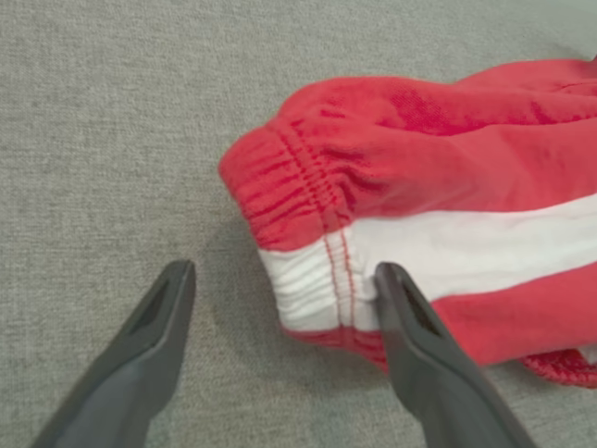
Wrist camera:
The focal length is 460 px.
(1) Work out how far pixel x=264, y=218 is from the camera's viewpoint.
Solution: Depth: 96 mm.
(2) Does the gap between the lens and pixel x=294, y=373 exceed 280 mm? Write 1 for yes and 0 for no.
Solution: 0
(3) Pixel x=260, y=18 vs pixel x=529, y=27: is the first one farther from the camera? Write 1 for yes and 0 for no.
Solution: 0
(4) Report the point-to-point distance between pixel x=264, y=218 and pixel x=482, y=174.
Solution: Best guess: 73 mm.
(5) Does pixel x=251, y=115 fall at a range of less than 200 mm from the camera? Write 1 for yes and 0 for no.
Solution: 1
